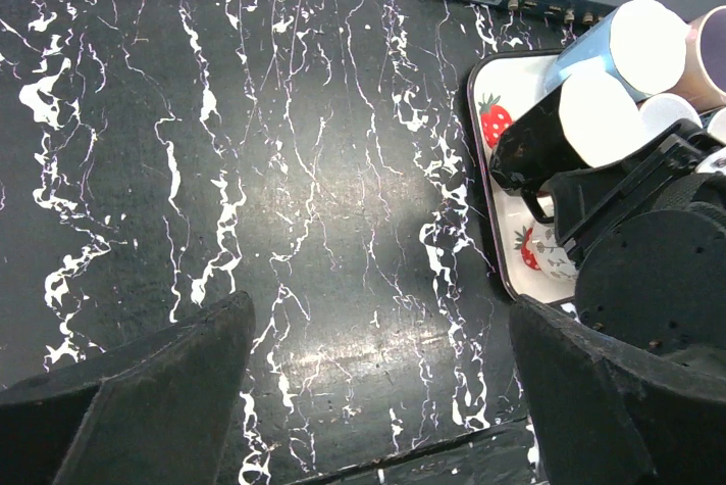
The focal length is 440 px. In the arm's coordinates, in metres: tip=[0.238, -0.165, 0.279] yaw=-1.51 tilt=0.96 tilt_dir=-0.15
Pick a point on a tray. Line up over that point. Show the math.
Tray: pixel (505, 81)
Going straight down, the gripper lands at: (299, 283)
Error right in the image: about 0.207 m
Error up in the image: about 0.212 m
Image right, in the arm's axes = (cos(yaw), sin(yaw)) = (cos(-1.51), sin(-1.51)) = (0.061, -0.998)
Image up, in the arm's axes = (-sin(yaw), cos(yaw)) = (0.998, 0.061)
Move = error right * image right + error up * image up = 0.207 * (0.061, -0.998) + 0.212 * (0.998, 0.061) = (0.224, -0.194) m
Goal = tip + move = (0.238, -0.165) + (0.224, -0.194) = (0.462, -0.359) m
Distance to move = sqrt(0.224^2 + (-0.194)^2) = 0.296 m
Lined up before moving (within 0.02 m)? 0.296 >= 0.02, so no
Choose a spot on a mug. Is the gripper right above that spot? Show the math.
Mug: pixel (721, 81)
Going straight down, the gripper lands at: (299, 283)
Error right in the image: about 0.362 m
Error up in the image: about 0.187 m
Image right, in the arm's axes = (cos(yaw), sin(yaw)) = (cos(-1.51), sin(-1.51)) = (0.061, -0.998)
Image up, in the arm's axes = (-sin(yaw), cos(yaw)) = (0.998, 0.061)
Move = error right * image right + error up * image up = 0.362 * (0.061, -0.998) + 0.187 * (0.998, 0.061) = (0.209, -0.350) m
Goal = tip + move = (0.238, -0.165) + (0.209, -0.350) = (0.447, -0.515) m
Distance to move = sqrt(0.209^2 + (-0.350)^2) = 0.408 m
Lined up (within 0.02 m)? 0.408 >= 0.02, so no
